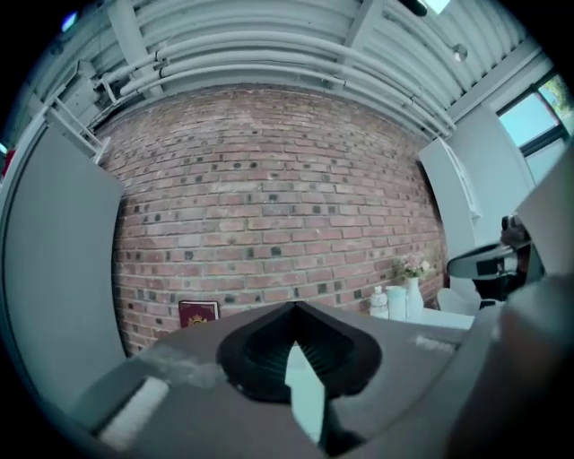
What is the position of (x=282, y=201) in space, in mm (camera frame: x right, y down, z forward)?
(-39, -140, 588)

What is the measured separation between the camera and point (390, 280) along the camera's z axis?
61.2cm

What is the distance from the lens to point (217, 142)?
0.594m

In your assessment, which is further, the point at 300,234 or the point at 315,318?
the point at 300,234

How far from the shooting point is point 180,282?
1.459 ft

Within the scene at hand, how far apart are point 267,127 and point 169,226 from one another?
73.2 cm

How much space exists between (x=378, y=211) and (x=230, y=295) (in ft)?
2.765

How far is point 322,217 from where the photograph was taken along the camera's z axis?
0.608 m

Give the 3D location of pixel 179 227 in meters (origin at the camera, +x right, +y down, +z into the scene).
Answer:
(-0.477, -0.024, 0.486)

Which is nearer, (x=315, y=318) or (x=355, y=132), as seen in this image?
(x=315, y=318)

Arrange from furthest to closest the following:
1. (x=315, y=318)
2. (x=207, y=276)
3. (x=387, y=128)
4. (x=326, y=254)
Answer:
1. (x=387, y=128)
2. (x=326, y=254)
3. (x=207, y=276)
4. (x=315, y=318)

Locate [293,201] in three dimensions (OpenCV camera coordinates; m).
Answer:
(0.013, -0.142, 0.598)

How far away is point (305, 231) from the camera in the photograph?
22.83 inches

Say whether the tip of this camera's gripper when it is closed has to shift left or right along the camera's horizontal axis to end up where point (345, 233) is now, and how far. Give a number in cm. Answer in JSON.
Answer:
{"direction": "right", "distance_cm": 25.2}

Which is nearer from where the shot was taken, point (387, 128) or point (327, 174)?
point (327, 174)

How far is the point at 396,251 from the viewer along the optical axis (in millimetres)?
654

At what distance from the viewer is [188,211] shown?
1.663ft

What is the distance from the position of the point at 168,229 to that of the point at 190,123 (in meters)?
0.693

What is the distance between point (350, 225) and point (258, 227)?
429mm

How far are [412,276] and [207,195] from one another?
1.028m

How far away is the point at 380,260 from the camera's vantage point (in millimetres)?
623

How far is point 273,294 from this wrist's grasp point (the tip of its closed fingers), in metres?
0.446

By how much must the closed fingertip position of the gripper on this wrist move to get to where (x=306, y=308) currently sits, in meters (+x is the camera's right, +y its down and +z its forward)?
(0.003, 0.001, -0.021)

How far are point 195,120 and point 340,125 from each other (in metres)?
0.976

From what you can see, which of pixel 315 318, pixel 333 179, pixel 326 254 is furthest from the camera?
pixel 333 179

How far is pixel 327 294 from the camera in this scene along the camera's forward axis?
1.780 feet

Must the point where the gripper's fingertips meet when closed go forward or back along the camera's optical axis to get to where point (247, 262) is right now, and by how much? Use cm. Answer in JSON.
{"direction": "forward", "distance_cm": 40.3}
